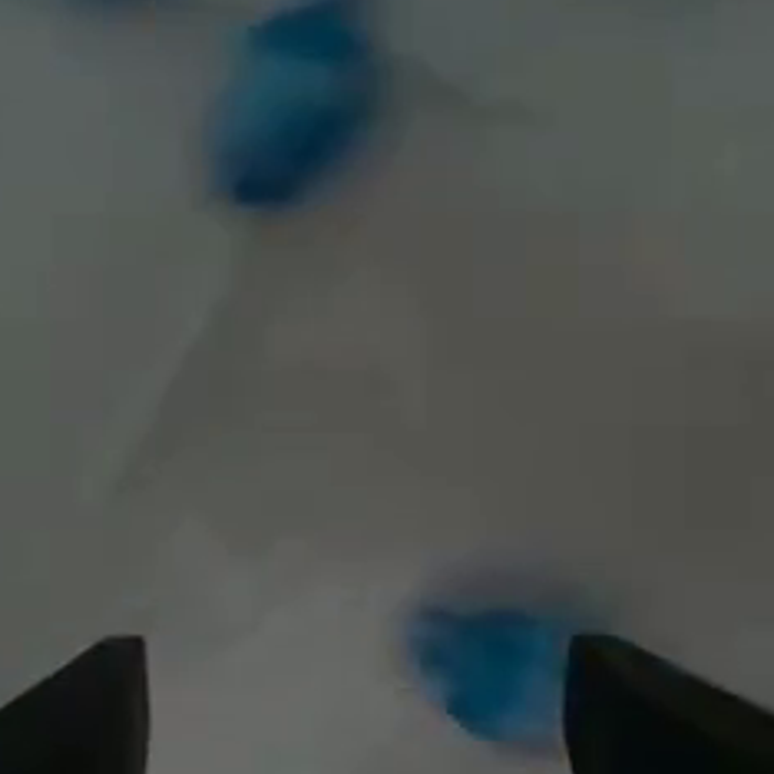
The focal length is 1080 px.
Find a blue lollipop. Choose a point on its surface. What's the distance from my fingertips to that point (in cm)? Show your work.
Where the fingertips would meet: pixel (369, 687), depth: about 11.0 cm
Blue lollipop: pixel (487, 663), depth: about 17.1 cm
Forward = object depth - fingertip depth = 17.1 - 11.0 = 6.1 cm
Right of the fingertips: about 2.5 cm
Down from the fingertips: about 0.7 cm
Distance = sqrt(forward^2 + right^2 + down^2) = sqrt(6.1^2 + 2.5^2 + 0.7^2) = 6.6 cm
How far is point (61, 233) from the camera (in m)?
0.172
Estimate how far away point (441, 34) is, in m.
0.154
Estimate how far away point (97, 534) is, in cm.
18.1
